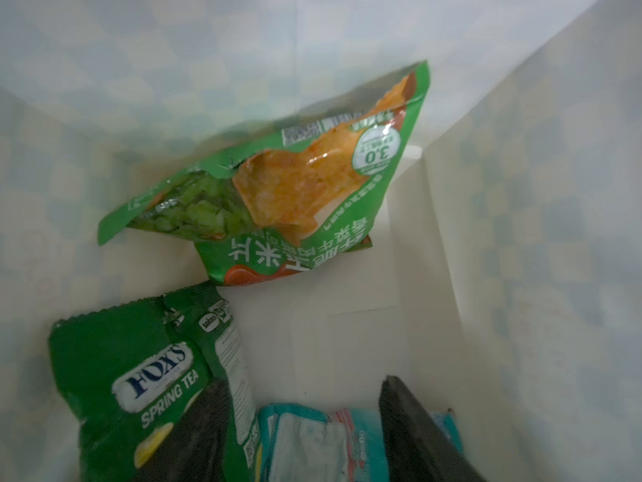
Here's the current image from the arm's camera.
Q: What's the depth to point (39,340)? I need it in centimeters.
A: 7.5 cm
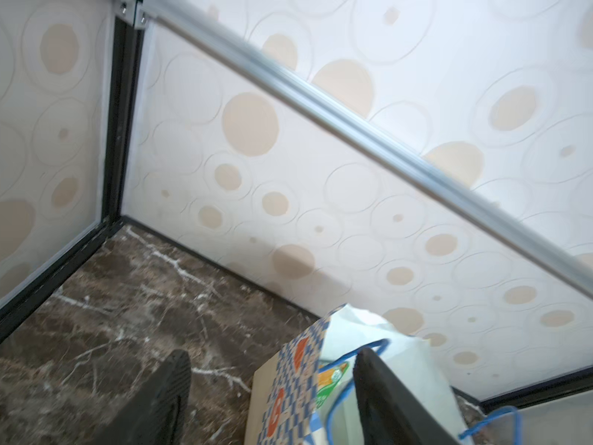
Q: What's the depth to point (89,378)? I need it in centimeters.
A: 33.8 cm
